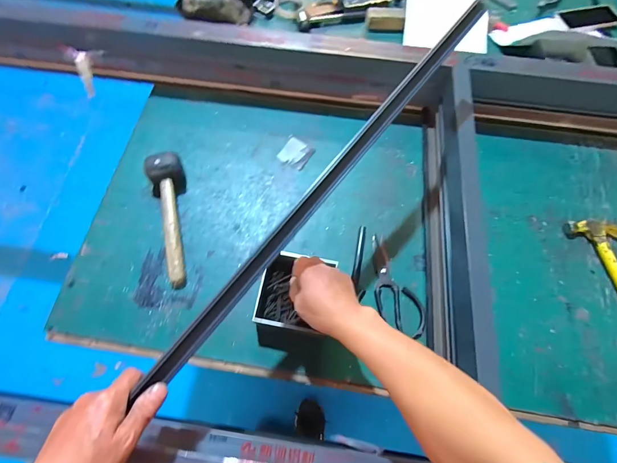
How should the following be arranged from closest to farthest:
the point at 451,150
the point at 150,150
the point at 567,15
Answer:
the point at 451,150
the point at 150,150
the point at 567,15

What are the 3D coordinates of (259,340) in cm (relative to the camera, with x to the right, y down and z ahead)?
(-8.4, 18.6, 57.4)

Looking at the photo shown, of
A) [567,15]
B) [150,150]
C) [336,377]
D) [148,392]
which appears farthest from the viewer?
[567,15]

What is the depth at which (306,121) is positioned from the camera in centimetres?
78.6

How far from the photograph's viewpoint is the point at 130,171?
68.2 centimetres

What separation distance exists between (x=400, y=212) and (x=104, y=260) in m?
0.568

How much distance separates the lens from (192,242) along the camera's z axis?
2.087 feet

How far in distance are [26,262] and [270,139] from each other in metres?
1.306

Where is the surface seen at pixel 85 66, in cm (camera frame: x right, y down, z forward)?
(-49.8, -36.7, 74.2)

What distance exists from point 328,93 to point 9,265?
4.886 feet

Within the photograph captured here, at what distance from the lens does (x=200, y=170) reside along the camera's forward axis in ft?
2.323

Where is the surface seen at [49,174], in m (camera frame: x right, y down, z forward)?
(-1.198, -0.265, 1.535)

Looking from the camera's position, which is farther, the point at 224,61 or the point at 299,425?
the point at 299,425

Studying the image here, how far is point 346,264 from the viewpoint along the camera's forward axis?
24.72 inches

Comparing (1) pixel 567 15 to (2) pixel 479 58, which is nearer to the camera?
(2) pixel 479 58

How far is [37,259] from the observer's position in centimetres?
139.0

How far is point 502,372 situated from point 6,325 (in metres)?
1.525

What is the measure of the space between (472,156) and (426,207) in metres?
0.131

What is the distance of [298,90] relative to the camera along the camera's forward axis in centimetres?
78.3

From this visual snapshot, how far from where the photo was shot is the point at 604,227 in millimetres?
657

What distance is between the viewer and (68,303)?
571 millimetres

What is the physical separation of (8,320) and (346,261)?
51.06 inches

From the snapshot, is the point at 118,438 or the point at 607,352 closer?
the point at 118,438
